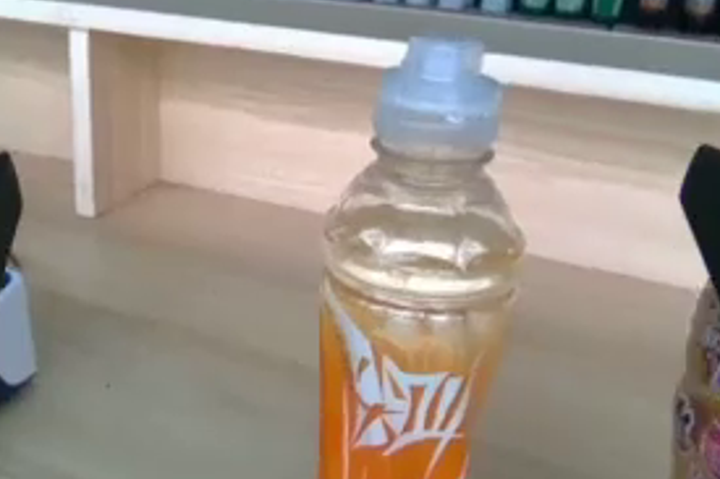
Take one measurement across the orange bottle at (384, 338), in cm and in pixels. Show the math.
Physical span ≈ 6.1 cm
Edge pixels: (321, 334), (501, 346)
Apparent span = √((501 - 321)² + (346 - 334)²) = 180 px
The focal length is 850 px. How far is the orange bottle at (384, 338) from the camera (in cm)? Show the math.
Distance from the camera = focal length · physical span / apparent span = 850 · 6.1 / 180 = 28.8 cm
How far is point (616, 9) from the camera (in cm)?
195.4
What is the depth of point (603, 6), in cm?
196.0
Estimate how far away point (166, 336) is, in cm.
49.5
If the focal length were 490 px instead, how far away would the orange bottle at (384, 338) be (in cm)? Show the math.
Distance from the camera = focal length · physical span / apparent span = 490 · 6.1 / 180 = 16.6 cm
